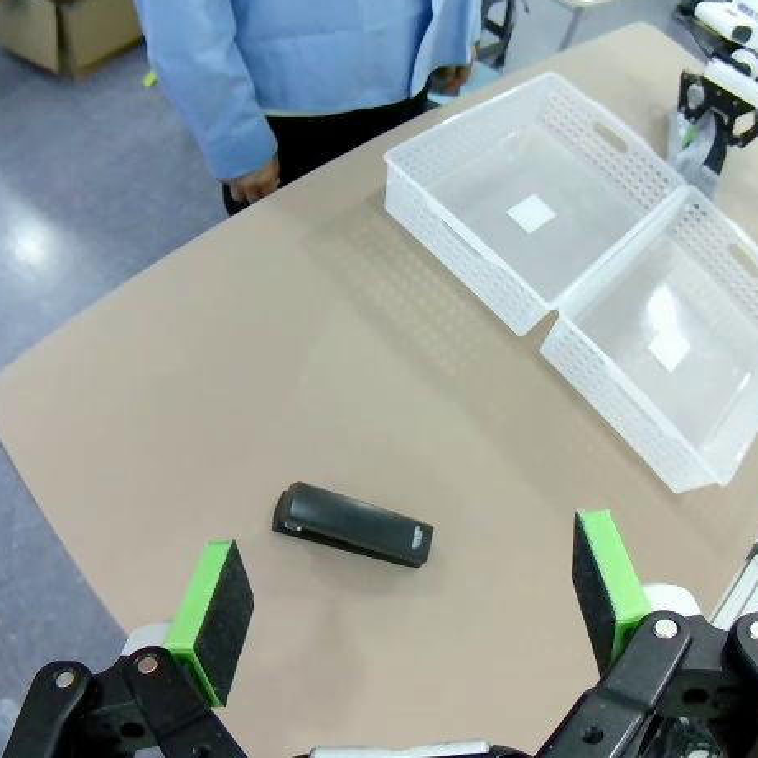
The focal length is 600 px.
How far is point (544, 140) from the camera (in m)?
0.685
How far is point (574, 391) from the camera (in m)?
0.542
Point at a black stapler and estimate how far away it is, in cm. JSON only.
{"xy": [353, 526], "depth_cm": 41.3}
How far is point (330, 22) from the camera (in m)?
0.593
